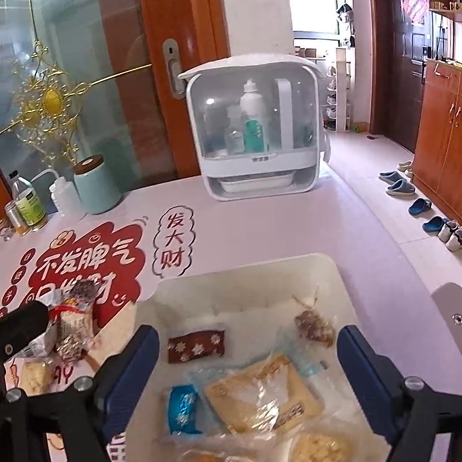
<question>What's the minimum gripper opening that fits around the dark red pack at pixel 196,344? Report lengths in cm. Leave out the unit.</question>
<answer>3.6</answer>
<question>Work out how far the small brown snack is from the camera's viewpoint. Report lengths in cm. Leave out the unit.</question>
<answer>32.4</answer>
<question>What is the depth value of the white bin? Report lengths in cm. Leave out the unit.</question>
<answer>32.9</answer>
<question>which one is more distant the tan pack at pixel 262,394 or the dark red pack at pixel 196,344</question>
<answer>dark red pack</answer>
